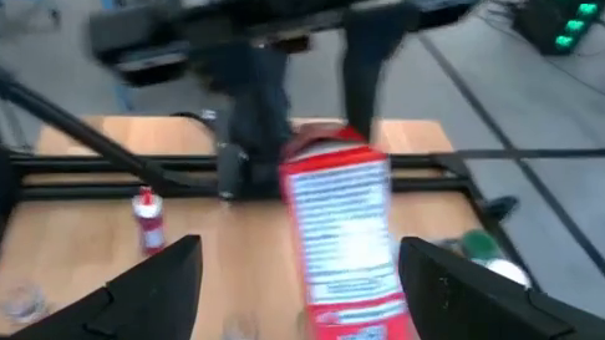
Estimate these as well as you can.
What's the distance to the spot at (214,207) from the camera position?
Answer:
It's 2.0ft away.
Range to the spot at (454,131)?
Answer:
7.7ft from the camera.
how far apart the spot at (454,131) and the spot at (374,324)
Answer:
Roughly 7.6ft.
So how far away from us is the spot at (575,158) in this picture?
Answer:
It's roughly 7.8ft from the lens.
